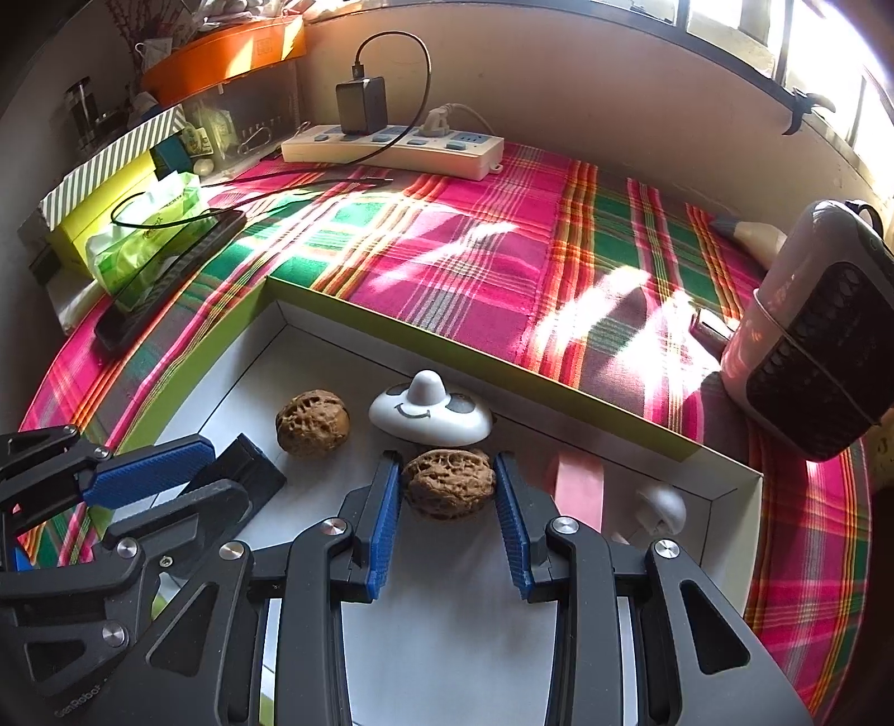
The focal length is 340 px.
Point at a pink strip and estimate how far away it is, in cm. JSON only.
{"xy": [579, 486], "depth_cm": 10.5}
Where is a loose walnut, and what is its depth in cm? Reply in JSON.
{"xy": [313, 422], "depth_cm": 11.7}
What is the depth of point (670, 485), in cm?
12.3
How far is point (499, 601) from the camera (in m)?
0.10
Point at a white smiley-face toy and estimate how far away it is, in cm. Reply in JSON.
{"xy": [431, 414], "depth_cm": 11.4}
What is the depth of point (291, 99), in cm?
37.1
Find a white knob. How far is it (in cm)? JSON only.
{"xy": [662, 506], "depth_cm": 9.8}
